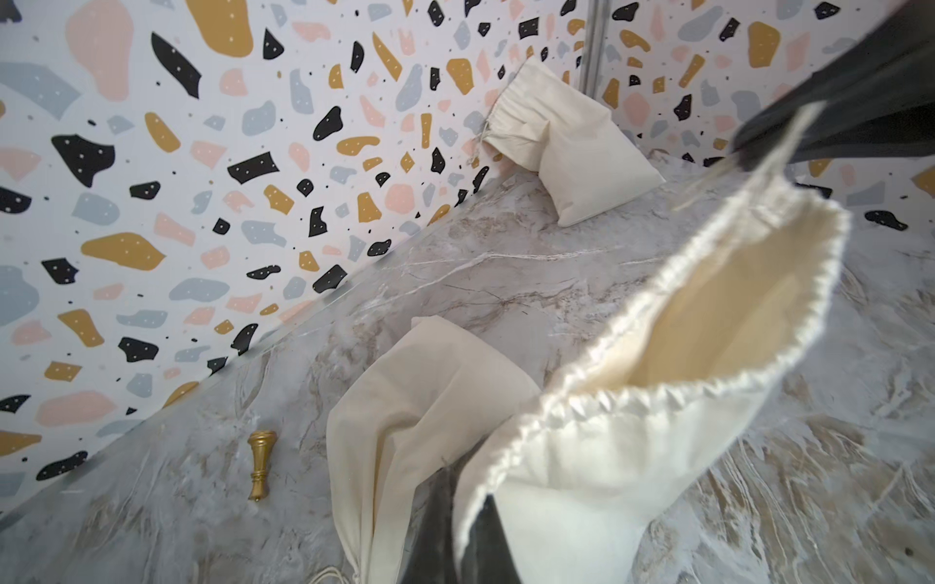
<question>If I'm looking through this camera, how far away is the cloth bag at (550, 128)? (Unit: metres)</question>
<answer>0.569m</answer>
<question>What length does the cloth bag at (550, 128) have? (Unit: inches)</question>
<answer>11.0in</answer>
